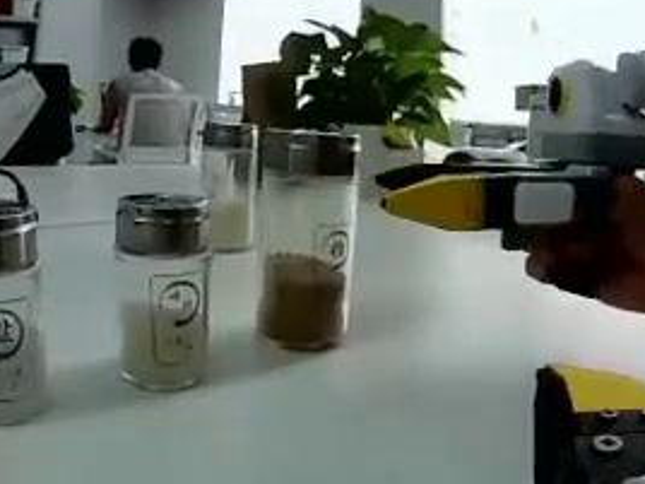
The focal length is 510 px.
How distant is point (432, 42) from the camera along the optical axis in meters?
0.898

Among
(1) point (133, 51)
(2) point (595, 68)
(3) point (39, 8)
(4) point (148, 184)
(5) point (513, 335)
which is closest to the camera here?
(2) point (595, 68)

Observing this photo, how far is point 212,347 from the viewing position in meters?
0.276

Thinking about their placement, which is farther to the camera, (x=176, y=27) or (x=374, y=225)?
(x=176, y=27)

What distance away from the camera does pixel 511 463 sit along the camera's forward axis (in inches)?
7.17

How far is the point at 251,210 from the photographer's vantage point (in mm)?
479

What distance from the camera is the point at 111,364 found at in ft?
0.780

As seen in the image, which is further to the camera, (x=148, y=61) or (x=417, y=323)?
(x=148, y=61)

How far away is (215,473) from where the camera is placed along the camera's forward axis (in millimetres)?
170

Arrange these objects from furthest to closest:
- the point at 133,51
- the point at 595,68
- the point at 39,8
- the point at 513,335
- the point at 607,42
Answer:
the point at 39,8 → the point at 133,51 → the point at 607,42 → the point at 513,335 → the point at 595,68

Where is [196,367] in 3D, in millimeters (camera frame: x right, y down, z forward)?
(-58, 60, 229)

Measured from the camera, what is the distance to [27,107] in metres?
1.029

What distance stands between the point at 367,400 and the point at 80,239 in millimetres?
356

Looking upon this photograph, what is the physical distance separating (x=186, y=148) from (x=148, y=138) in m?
0.217

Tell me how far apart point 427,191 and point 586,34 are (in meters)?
2.287

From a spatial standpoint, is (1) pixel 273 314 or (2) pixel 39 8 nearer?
(1) pixel 273 314

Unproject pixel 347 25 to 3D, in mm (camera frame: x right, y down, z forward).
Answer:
(187, -1413, 3115)

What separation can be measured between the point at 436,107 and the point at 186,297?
855 millimetres

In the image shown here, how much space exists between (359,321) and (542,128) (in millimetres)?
174

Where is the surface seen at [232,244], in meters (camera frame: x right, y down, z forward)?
(-0.085, 0.003, 0.473)

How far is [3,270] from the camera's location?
15.9cm

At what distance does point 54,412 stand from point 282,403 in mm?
102

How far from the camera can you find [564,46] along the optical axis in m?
2.087
